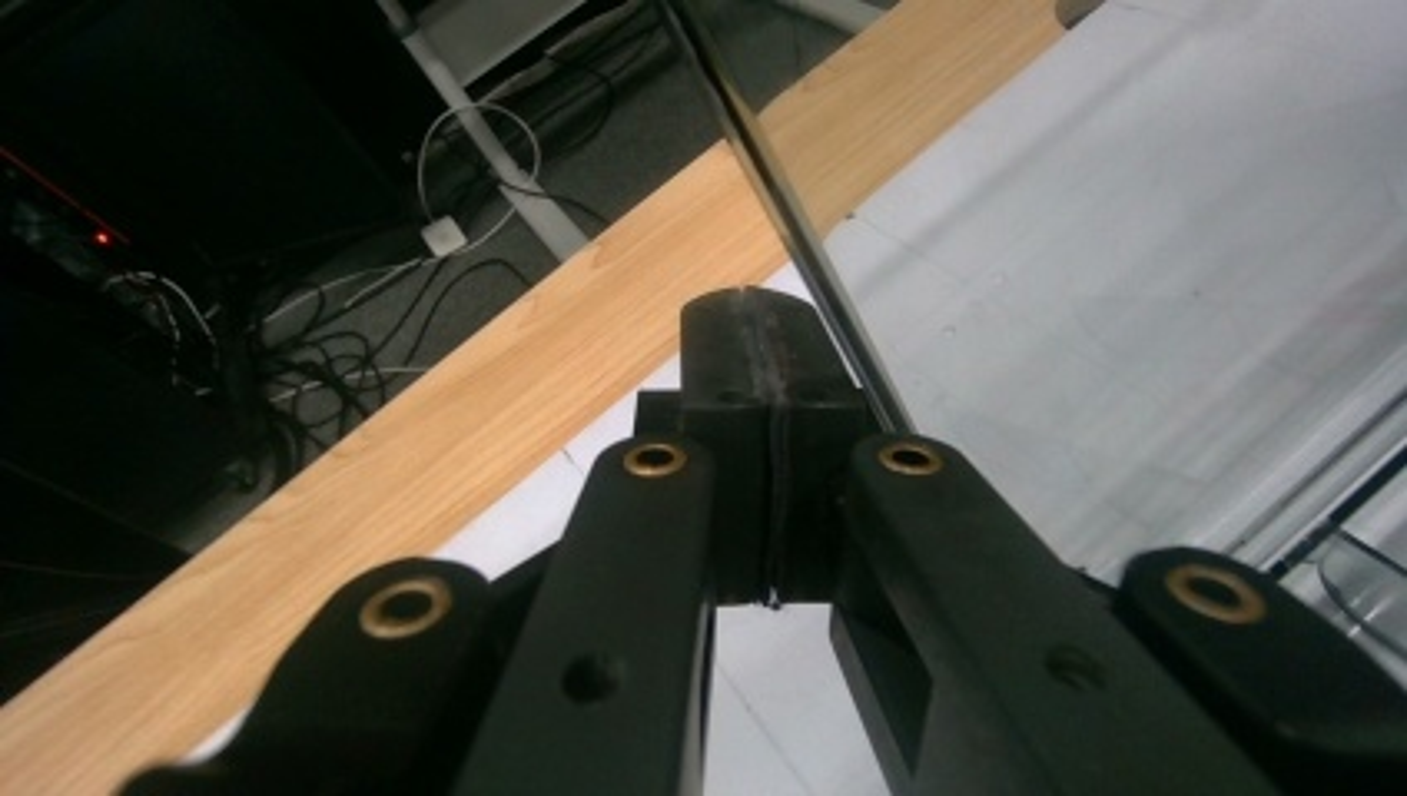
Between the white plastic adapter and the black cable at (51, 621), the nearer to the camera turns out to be the black cable.
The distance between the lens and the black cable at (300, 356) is 1.504 m.
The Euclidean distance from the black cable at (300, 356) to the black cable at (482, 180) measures 0.539 m.
